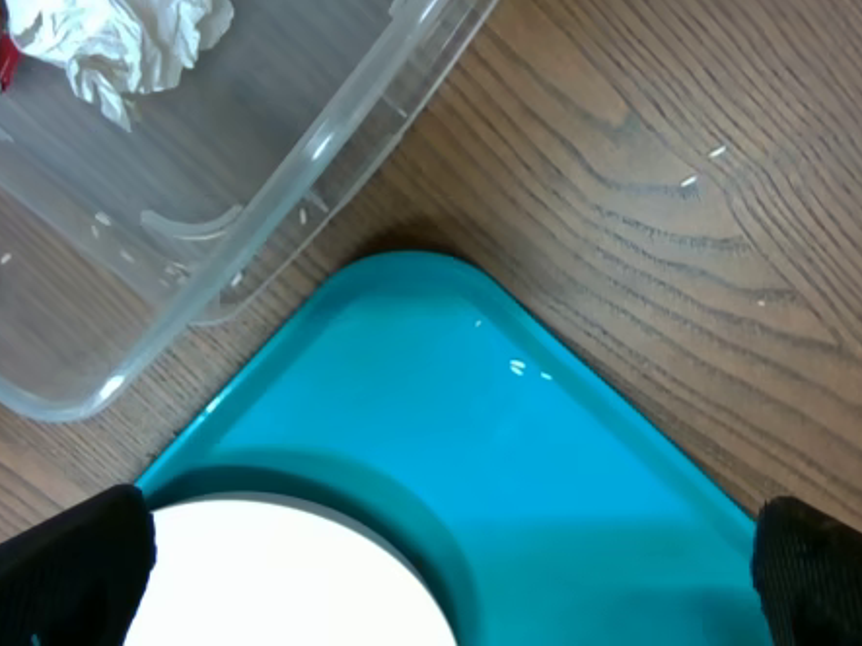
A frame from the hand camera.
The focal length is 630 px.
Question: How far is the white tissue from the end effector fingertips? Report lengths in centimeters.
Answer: 18.3

